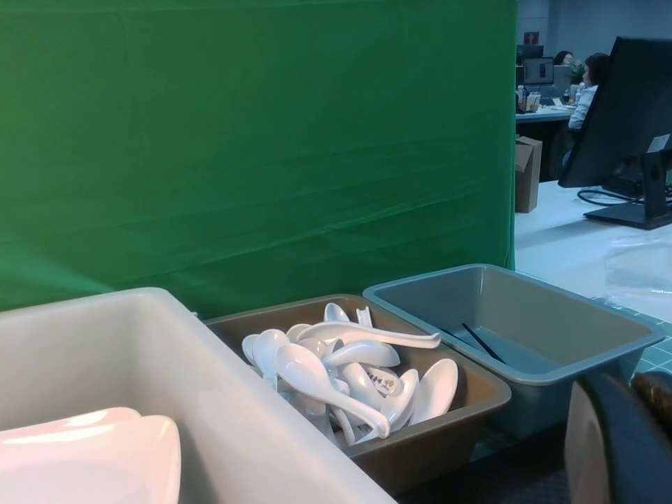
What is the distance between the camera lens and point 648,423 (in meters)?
0.093

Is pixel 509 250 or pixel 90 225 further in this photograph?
pixel 509 250

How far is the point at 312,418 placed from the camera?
570mm

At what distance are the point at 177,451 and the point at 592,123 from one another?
1.122 meters

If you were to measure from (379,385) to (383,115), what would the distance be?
334 millimetres

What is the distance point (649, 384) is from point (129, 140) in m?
0.589

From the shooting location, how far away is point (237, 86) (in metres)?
0.663

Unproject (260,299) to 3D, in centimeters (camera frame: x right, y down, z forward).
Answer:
(-8.8, 5.7, 74.9)

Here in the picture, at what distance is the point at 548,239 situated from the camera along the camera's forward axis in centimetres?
138.0

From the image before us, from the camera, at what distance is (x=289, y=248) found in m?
0.751

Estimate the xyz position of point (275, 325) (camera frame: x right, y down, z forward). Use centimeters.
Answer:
(-7.1, 8.7, 74.4)

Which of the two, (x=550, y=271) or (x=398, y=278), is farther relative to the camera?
(x=550, y=271)

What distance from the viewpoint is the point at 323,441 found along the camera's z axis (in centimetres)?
39.8

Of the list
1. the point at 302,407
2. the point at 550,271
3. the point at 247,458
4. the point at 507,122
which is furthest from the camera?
the point at 550,271

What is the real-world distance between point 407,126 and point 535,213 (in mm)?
926

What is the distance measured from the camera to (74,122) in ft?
1.944

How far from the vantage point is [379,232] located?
81.7cm

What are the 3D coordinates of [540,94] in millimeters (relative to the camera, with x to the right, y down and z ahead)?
(1674, -1297, 5124)

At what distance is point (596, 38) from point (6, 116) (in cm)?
619.3

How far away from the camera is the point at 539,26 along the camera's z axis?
6000 millimetres

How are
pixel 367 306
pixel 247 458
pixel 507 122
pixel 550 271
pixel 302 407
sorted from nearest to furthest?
pixel 247 458 → pixel 302 407 → pixel 367 306 → pixel 507 122 → pixel 550 271

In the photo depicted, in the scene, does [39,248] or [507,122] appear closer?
[39,248]

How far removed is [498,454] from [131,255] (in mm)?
416
